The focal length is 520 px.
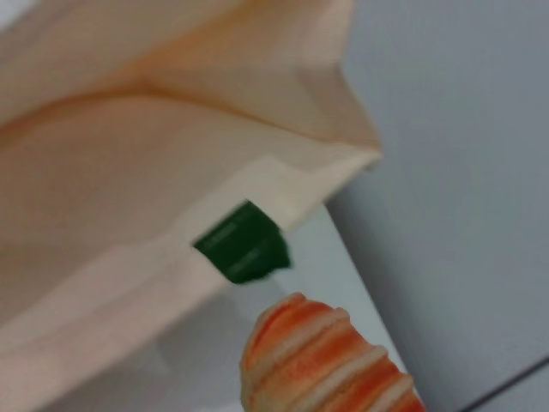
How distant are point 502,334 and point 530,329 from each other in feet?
0.074

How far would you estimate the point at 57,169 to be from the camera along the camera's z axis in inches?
12.69

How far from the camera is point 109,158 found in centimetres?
32.8

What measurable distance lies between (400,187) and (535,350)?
0.490 feet

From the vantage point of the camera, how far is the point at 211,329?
0.336 meters

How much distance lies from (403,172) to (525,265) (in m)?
0.114

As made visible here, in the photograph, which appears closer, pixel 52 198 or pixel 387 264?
pixel 52 198

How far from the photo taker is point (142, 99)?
0.343 m

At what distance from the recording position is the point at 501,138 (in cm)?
34.4

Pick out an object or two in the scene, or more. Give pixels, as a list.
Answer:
- bread (330,365)

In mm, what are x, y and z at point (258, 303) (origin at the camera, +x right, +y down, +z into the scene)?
(-15, 67, 363)

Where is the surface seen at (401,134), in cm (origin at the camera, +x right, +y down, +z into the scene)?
(9.4, -5.7, 40.4)

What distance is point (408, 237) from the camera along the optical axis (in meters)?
0.413

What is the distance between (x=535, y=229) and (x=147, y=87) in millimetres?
263

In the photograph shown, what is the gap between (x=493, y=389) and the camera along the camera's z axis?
364mm

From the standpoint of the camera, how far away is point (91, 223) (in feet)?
1.001
